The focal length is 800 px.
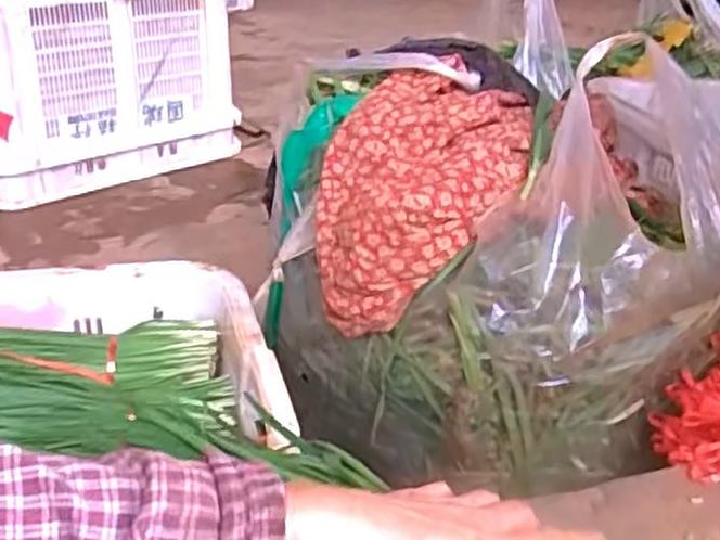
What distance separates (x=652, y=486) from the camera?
57.3 cm

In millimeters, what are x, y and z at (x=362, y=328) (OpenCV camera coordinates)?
(2, 50, 697)

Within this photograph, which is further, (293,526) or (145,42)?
(145,42)

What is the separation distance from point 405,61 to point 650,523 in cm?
54.6

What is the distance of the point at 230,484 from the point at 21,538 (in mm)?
81

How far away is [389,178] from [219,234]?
3.619 feet

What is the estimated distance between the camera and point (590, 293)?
63.3 cm

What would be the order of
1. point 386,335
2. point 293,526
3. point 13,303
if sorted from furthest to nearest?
1. point 13,303
2. point 386,335
3. point 293,526

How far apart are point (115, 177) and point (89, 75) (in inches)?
9.16

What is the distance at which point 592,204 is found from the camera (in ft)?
2.159

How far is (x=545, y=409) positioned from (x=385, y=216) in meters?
0.205

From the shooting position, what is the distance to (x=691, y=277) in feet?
2.163

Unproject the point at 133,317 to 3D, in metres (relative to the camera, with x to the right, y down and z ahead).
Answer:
(-0.235, 0.049, 0.840)

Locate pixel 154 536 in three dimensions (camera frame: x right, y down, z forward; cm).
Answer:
(-8.1, 10.5, 31.7)

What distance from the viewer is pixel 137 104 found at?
6.101 ft

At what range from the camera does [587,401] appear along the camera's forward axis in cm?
65.2

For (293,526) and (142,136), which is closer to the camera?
(293,526)

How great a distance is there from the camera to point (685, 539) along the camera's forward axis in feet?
1.732

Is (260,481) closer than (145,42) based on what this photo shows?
Yes

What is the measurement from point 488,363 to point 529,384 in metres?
0.038

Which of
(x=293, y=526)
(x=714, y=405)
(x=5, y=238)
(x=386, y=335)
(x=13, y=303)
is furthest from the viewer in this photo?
(x=5, y=238)

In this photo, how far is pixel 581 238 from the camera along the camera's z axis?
641 millimetres

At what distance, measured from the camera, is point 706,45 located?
1.364 metres
